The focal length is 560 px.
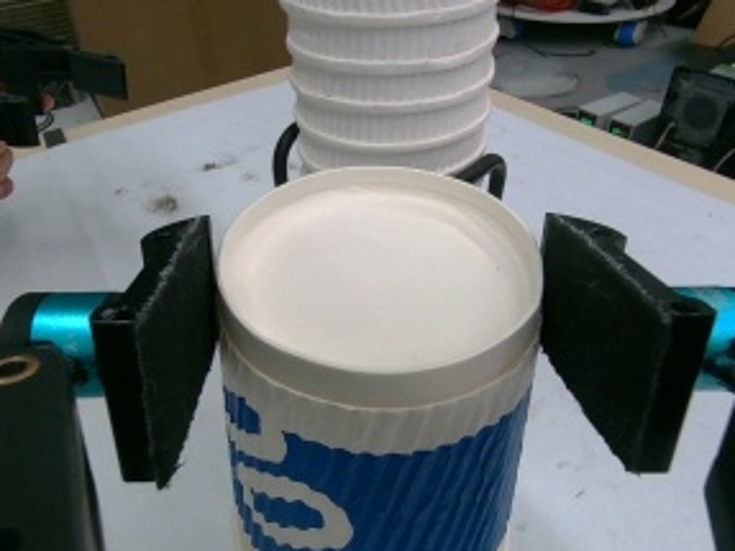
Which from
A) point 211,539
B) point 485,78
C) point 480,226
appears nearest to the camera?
point 480,226

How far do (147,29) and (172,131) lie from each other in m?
1.551

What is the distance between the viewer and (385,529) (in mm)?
90

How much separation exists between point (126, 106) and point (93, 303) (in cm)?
210.7

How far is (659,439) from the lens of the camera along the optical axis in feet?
0.255

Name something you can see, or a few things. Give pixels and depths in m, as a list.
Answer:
- cup (380, 452): 0.082 m

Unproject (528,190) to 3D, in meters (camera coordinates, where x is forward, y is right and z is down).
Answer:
(0.444, 0.125, -0.066)

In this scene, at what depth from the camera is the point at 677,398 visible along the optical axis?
74 millimetres

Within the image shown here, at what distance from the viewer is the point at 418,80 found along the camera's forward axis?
18.5 cm

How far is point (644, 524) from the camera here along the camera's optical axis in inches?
9.30

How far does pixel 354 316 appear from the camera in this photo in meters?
0.086

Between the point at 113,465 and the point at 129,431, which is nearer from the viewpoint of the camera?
the point at 129,431

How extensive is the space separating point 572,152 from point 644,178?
0.207ft

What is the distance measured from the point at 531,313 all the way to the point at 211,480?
0.210 m

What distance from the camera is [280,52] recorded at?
213.9 centimetres

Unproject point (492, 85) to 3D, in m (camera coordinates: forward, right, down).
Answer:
(2.324, 0.508, -0.775)

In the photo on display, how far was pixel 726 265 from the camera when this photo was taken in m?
0.369

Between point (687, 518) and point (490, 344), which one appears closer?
point (490, 344)
